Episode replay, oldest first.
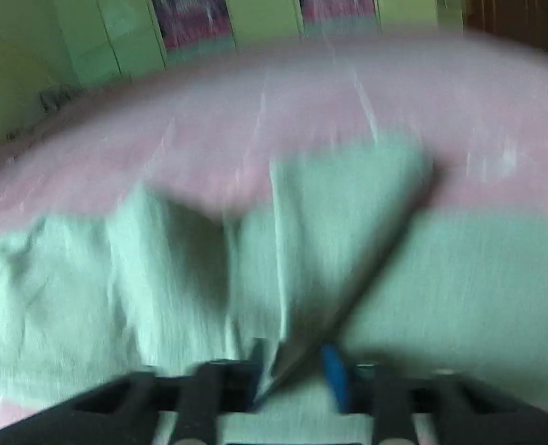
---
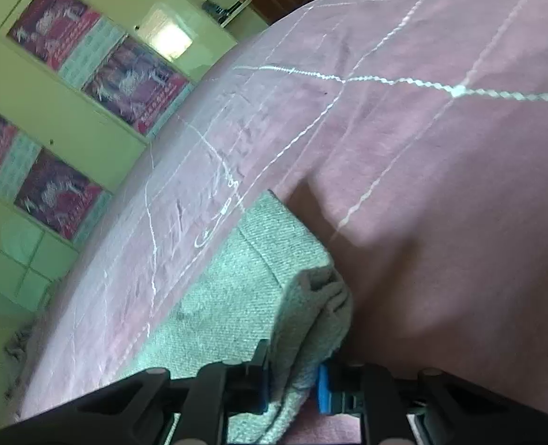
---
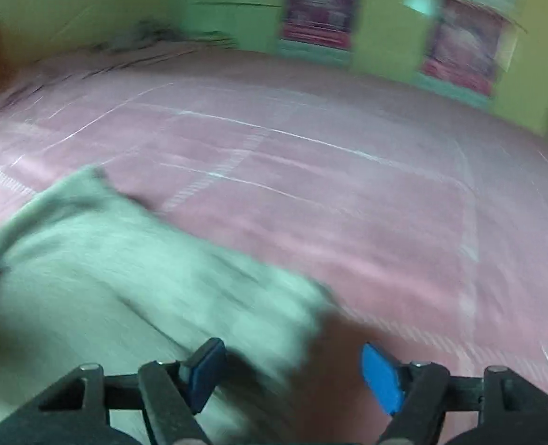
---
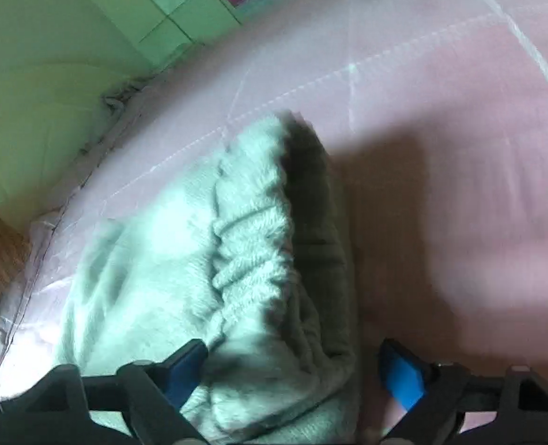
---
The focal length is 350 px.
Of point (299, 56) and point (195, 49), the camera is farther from point (195, 49).
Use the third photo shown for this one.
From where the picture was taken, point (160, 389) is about eight centimetres away.
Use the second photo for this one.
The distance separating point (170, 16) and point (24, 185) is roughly one hundred thirty-five centimetres.
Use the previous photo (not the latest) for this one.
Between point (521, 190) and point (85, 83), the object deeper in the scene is point (85, 83).
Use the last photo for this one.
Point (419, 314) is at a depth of fifteen centimetres.
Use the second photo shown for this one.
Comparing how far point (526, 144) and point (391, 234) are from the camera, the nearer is point (526, 144).
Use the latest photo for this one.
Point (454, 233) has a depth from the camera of seventeen centimetres.
